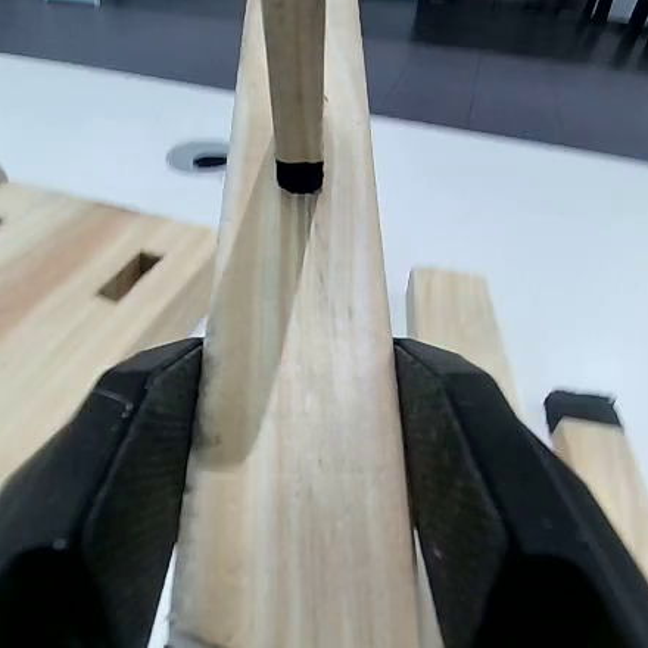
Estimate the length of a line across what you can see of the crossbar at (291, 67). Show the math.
True span ≈ 1.1 cm
Edges: (268, 67), (323, 67)
Span in pixels = 323 - 268 = 55 px
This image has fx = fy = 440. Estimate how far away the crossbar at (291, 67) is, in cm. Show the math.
Distance = focal length × true span / span in pixels = 440 × 1.1 / 55 = 8.8 cm
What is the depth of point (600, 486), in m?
0.14
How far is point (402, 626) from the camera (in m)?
0.07
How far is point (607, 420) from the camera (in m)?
0.16
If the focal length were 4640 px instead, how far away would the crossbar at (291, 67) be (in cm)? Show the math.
Distance = focal length × true span / span in pixels = 4640 × 1.1 / 55 = 92.8 cm
